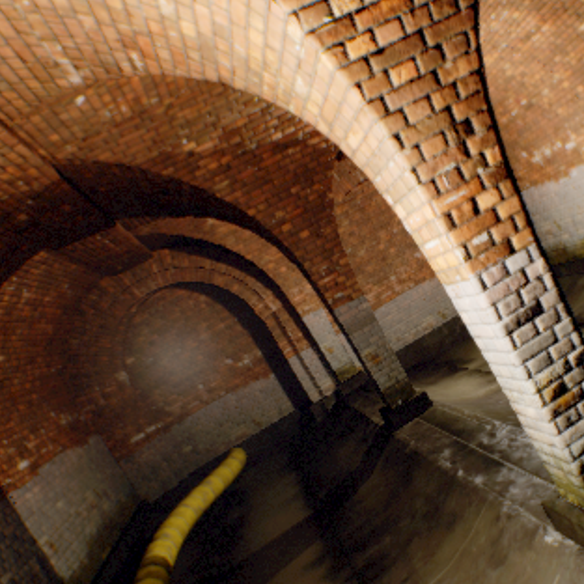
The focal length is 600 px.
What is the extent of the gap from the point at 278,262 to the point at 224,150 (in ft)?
17.6

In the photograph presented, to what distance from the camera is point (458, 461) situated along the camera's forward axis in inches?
220

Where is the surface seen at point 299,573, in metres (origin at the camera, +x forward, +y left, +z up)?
(6.47, -0.10, -3.16)

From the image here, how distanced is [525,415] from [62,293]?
29.9ft

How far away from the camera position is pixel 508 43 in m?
8.64

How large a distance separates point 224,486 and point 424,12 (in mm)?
9848

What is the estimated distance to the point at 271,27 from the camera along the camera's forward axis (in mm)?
2985

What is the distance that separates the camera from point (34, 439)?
9.44 meters

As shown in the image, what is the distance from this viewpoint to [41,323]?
415 inches

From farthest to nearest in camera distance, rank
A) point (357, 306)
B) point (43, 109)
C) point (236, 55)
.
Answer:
point (357, 306)
point (43, 109)
point (236, 55)

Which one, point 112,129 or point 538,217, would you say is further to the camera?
point 538,217

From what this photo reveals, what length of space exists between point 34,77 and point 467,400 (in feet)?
19.9

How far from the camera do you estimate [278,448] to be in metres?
13.2

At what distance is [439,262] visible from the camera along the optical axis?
133 inches

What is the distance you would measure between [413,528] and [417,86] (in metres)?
4.11

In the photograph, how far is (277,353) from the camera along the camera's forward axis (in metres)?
13.4

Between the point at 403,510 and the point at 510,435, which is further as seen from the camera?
the point at 403,510

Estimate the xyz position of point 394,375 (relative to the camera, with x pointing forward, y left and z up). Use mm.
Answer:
(8074, -1450, -1180)

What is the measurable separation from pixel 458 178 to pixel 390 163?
0.36 meters

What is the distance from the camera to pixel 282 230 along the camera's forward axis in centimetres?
788

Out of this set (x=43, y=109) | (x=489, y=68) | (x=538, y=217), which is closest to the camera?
(x=43, y=109)

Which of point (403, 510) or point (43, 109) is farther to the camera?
point (403, 510)

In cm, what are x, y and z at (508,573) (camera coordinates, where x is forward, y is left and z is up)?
(371, -148, -193)
